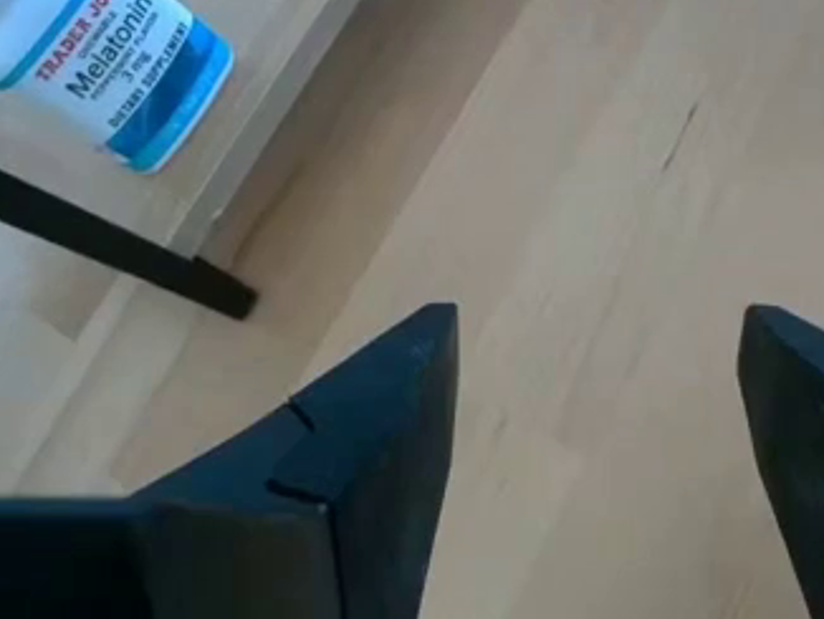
**Question:** Could you work out how far sideways the hand needs to shift to line up with the bottle at pixel x=29, y=1?
A. left by 132 mm
B. right by 132 mm
**Answer:** A.

**Question:** Find how much the bottle at pixel x=29, y=1 is above or below the end effector axis, per the wrist camera.
A. down by 36 mm
B. up by 36 mm
**Answer:** B.

**Question:** How far does the arm still need to advance before the fingertips are even with the bottle at pixel x=29, y=1?
A. 203 mm
B. 109 mm
**Answer:** B.

